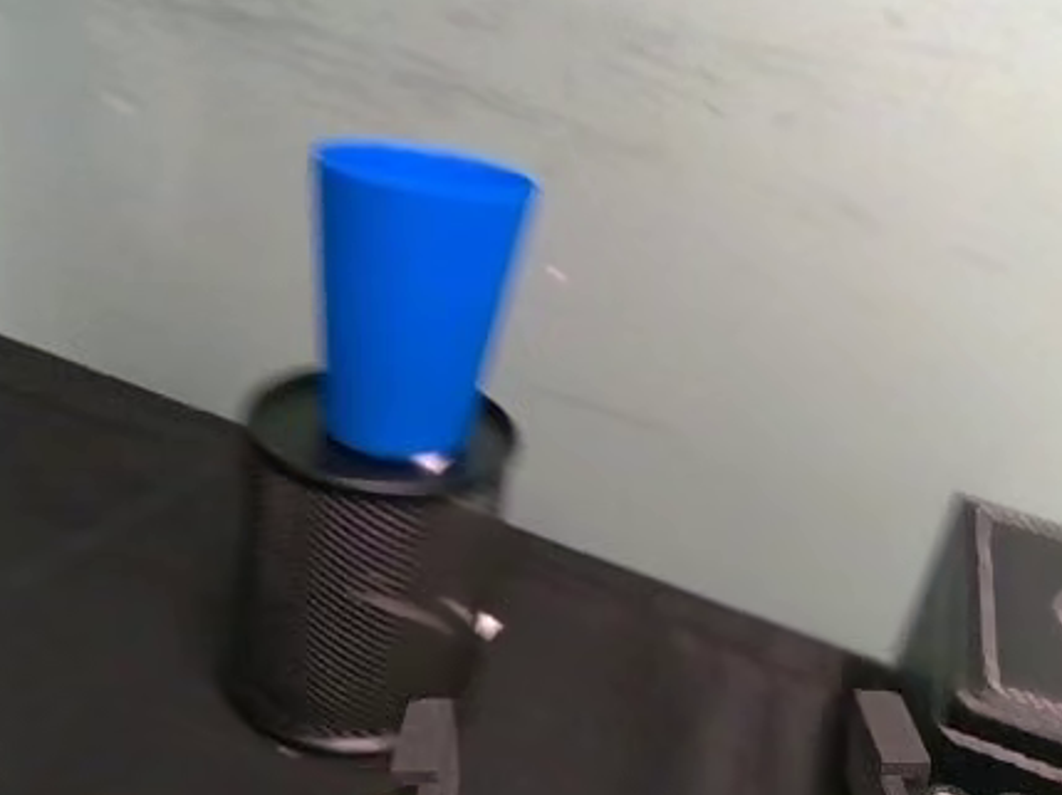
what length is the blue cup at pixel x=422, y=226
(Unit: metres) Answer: close to 0.095 metres
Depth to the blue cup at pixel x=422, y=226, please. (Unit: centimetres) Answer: Somewhere near 25.2 centimetres.
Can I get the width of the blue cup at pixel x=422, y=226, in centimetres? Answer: Looks like 5.0 centimetres.
